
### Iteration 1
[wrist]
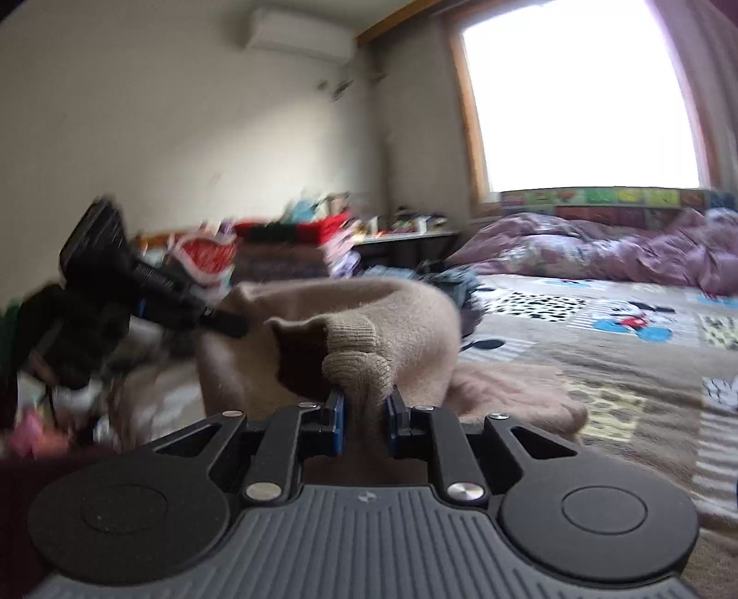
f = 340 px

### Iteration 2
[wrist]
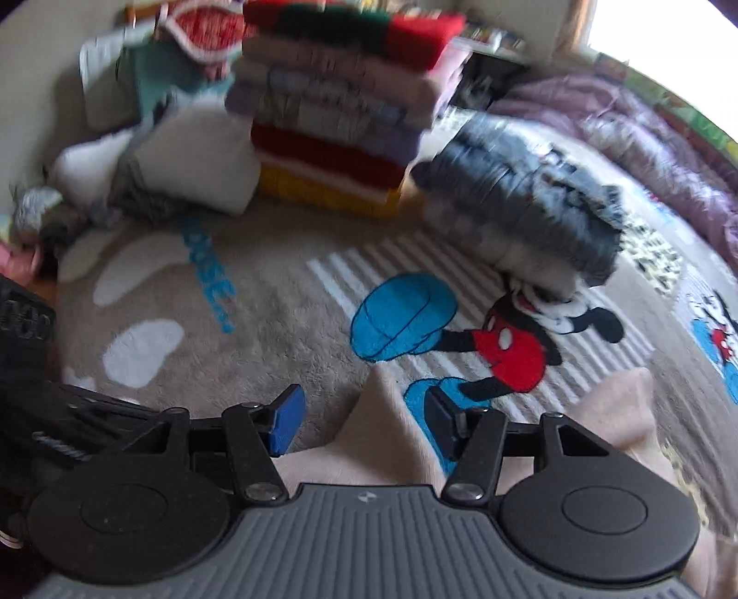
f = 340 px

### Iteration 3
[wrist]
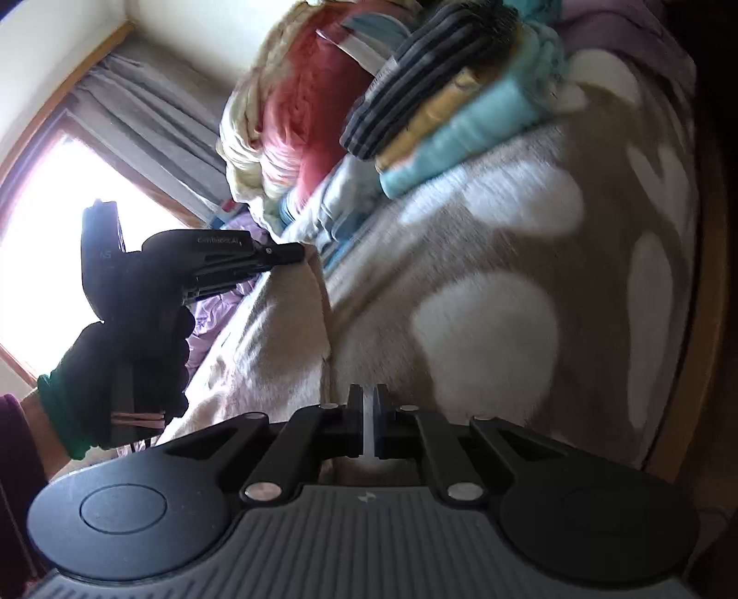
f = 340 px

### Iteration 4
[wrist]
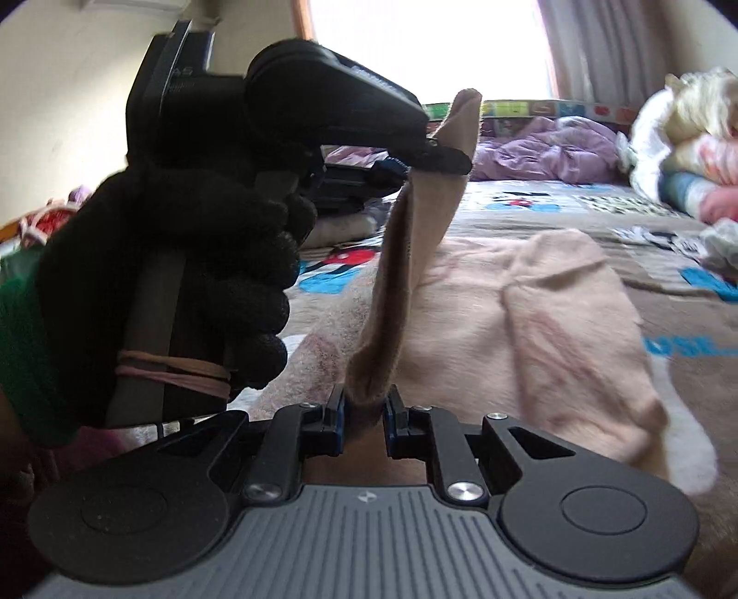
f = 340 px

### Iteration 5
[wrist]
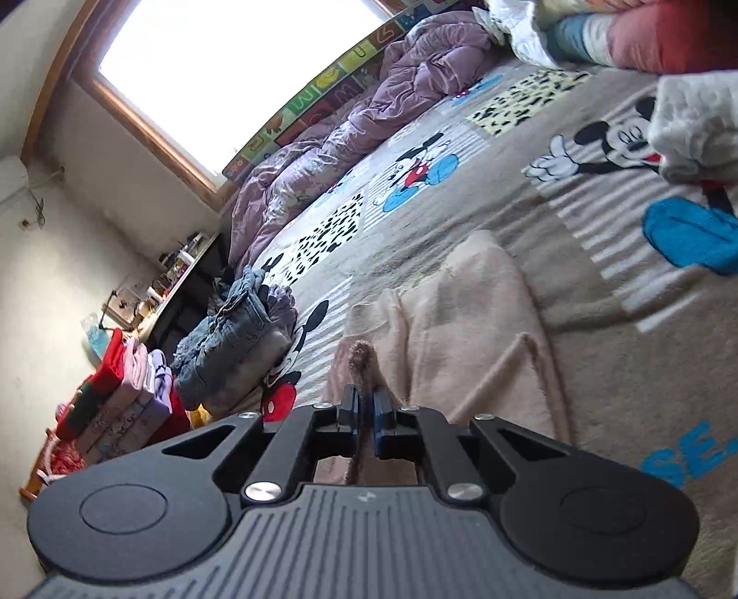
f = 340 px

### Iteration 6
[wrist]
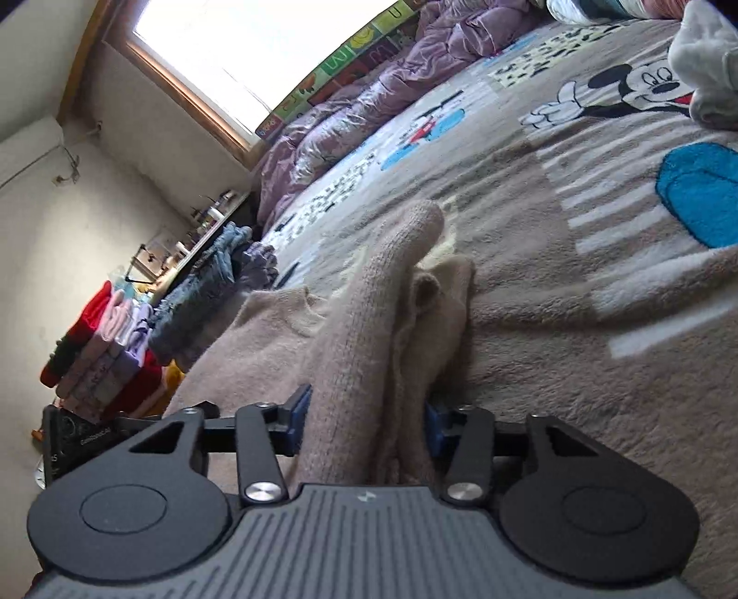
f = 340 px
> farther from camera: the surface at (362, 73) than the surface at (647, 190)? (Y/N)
Y
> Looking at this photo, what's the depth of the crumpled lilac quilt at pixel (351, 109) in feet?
4.2 feet
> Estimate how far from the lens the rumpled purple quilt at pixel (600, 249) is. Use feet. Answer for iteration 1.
4.0 feet
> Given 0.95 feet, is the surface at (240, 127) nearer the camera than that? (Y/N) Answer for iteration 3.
N
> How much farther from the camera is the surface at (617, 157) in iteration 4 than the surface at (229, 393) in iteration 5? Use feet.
1.7 feet
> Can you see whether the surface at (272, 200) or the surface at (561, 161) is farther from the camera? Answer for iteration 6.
the surface at (272, 200)
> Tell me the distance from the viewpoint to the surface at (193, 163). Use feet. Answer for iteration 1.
5.6 feet
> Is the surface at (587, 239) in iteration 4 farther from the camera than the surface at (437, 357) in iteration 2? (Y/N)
Y
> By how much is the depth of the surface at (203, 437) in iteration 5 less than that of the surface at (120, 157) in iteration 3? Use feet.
4.9 feet
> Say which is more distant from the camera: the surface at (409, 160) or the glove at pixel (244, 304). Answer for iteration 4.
the surface at (409, 160)
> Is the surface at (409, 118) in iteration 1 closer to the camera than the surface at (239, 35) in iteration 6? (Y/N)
N
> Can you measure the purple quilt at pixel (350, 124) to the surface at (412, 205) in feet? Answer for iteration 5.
3.0 feet
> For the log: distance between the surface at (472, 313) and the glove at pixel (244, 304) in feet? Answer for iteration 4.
0.7 feet
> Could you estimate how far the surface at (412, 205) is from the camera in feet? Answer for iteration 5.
2.0 feet
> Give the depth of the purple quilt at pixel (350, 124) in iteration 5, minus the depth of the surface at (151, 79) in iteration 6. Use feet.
-0.6 feet
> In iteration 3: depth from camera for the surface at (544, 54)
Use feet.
0.7 feet
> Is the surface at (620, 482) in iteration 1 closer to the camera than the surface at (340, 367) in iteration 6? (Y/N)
Y
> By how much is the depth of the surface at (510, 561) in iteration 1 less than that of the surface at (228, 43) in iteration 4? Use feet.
5.9 feet
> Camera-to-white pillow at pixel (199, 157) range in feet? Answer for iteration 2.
1.1 feet
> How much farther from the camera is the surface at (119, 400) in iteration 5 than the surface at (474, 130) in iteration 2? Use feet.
0.2 feet
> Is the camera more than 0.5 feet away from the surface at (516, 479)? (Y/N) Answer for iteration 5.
N
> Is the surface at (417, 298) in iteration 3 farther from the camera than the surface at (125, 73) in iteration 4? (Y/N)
N
